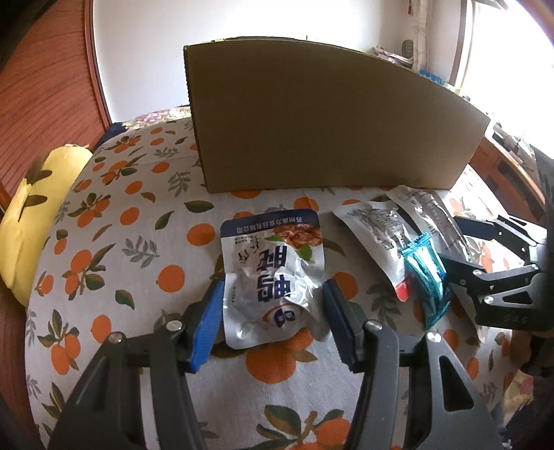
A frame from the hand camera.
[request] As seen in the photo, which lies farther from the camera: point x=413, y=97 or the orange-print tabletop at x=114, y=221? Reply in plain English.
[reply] The orange-print tabletop at x=114, y=221 is further.
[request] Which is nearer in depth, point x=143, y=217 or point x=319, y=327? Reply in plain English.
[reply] It's point x=319, y=327.
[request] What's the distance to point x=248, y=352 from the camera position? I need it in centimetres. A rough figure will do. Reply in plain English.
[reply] 10 centimetres.
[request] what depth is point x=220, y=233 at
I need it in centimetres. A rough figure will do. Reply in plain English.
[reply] Roughly 15 centimetres from the viewpoint.
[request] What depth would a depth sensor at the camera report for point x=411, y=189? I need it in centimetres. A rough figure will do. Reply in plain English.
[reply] Roughly 17 centimetres from the viewpoint.
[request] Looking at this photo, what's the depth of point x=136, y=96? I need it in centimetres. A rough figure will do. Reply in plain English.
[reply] I'd say 131 centimetres.
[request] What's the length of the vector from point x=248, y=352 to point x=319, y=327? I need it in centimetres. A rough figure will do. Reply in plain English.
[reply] Around 4 centimetres, point to point.
